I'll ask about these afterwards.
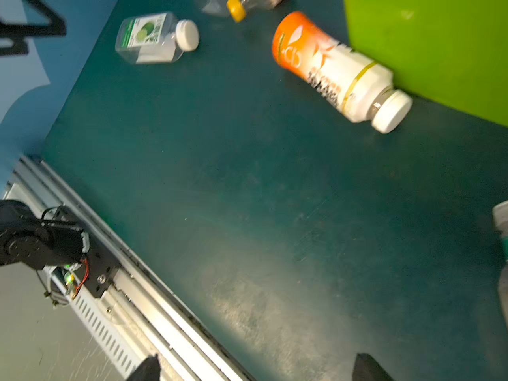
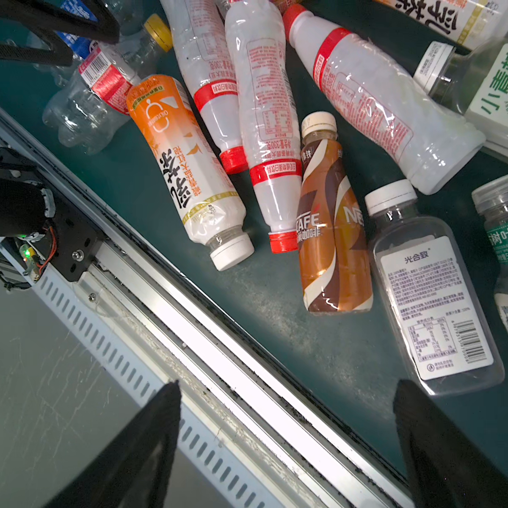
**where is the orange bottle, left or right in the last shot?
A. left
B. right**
B. right

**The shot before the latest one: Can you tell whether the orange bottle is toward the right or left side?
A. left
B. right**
B. right

